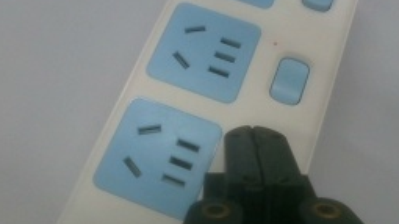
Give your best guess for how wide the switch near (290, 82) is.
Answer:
Edge to edge, the switch near (290, 82) spans 1.1 centimetres.
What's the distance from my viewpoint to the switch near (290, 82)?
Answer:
Relative to the camera, the switch near (290, 82) sits at a depth of 12.4 centimetres.
